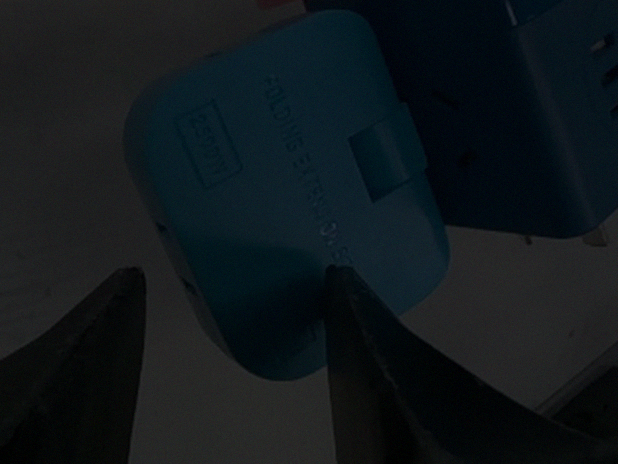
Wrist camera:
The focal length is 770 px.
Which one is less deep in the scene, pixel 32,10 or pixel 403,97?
pixel 403,97
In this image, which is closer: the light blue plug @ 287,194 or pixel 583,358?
the light blue plug @ 287,194
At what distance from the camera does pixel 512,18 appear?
around 5.2 inches
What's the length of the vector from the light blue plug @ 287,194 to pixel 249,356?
around 1.2 inches
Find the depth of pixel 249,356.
around 5.7 inches
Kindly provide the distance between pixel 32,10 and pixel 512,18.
around 6.5 inches
